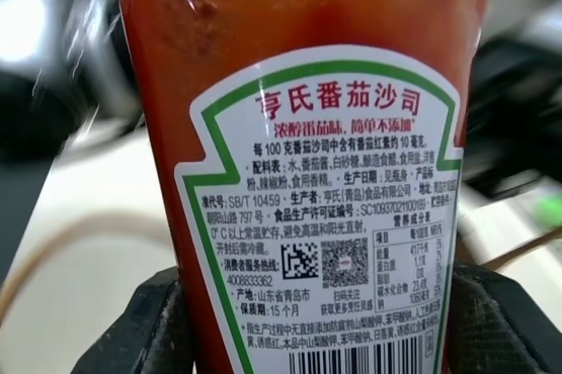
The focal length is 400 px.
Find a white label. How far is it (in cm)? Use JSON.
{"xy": [330, 255], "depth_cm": 6.3}
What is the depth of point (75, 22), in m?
0.195
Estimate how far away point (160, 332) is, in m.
0.068
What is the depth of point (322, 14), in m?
0.057
